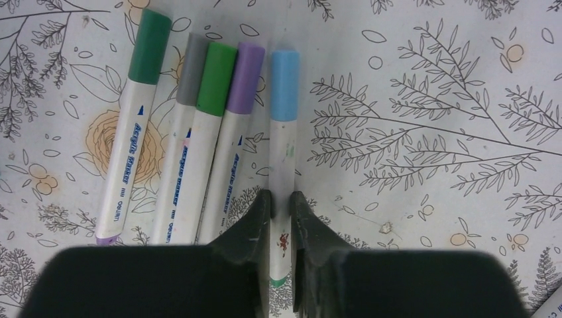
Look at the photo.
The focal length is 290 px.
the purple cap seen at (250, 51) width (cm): 1.1
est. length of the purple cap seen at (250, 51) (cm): 3.0
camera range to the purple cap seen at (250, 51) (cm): 12.3
